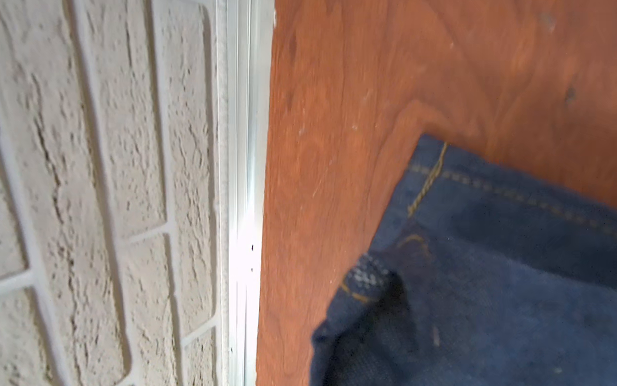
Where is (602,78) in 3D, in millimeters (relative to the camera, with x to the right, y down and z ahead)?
(107, -38, 126)

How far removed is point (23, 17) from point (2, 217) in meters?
0.09

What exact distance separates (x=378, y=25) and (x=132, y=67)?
0.15m

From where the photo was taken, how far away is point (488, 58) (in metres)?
0.15

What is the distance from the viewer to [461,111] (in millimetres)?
154

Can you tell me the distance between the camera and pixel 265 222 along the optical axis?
0.24 meters

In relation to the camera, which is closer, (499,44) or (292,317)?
(499,44)

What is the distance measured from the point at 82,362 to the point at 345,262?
7.87 inches

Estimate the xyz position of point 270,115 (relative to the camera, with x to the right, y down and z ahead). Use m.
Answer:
(-0.024, -0.043, 0.219)

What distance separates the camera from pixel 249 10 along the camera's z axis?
25.2cm

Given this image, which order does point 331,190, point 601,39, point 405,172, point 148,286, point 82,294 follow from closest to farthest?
point 601,39
point 405,172
point 331,190
point 82,294
point 148,286

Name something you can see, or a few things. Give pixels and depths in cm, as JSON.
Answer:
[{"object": "brick wall", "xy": [2, 192], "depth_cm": 18.0}]

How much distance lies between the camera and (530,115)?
0.458 feet

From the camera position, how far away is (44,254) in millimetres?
200

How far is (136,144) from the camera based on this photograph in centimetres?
23.6

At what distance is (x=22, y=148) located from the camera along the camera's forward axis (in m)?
0.18

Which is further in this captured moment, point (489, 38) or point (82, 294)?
point (82, 294)

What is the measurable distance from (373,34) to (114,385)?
0.973ft
